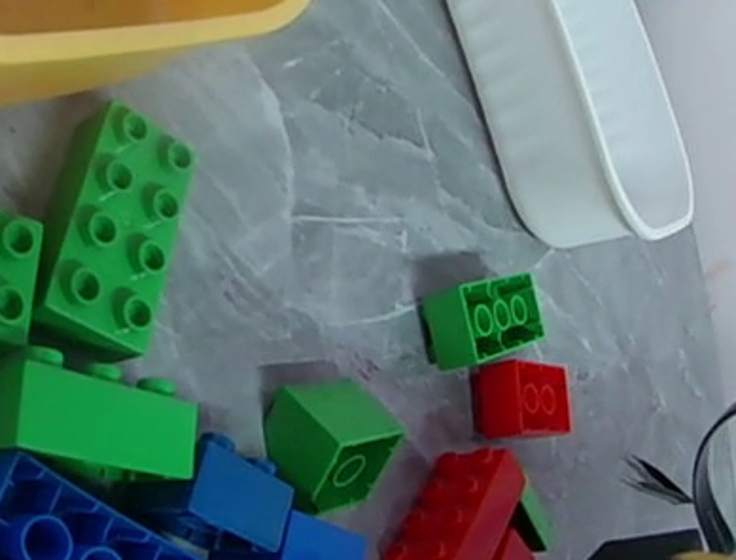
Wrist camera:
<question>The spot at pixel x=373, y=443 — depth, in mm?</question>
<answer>Approx. 254 mm.</answer>
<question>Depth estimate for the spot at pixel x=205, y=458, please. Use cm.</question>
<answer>Approx. 18.8 cm.</answer>
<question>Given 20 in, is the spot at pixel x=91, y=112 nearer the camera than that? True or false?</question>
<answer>True.</answer>
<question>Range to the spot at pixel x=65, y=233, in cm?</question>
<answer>Approx. 18.6 cm.</answer>
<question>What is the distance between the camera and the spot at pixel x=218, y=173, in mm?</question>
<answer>Approx. 256 mm.</answer>
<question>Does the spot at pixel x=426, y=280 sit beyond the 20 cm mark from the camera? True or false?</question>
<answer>True.</answer>
